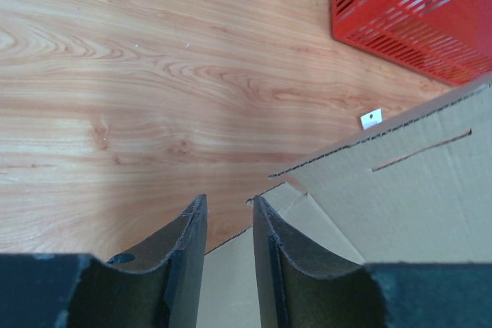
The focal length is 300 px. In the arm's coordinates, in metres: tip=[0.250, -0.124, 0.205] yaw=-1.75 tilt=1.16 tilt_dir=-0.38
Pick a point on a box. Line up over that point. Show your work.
Box: pixel (408, 199)
Spot straight below the gripper: (152, 218)
Offset right in the image ~ 0.119 m
Offset up in the image ~ 0.006 m
Image right, in the arm's axes = (cos(yaw), sin(yaw)) = (cos(-1.75), sin(-1.75)) = (-0.178, -0.984)
Image up, in the arm's axes = (-sin(yaw), cos(yaw)) = (0.984, -0.178)
Move = offset right * image right + offset up * image up = 0.119 * (-0.178, -0.984) + 0.006 * (0.984, -0.178) = (-0.015, -0.118) m
Target = tip + move = (0.250, -0.124) + (-0.015, -0.118) = (0.235, -0.242) m
Length of the move = sqrt((-0.015)**2 + (-0.118)**2) = 0.119 m
Lined up before the move (within 0.02 m)? 0.119 >= 0.02, so no
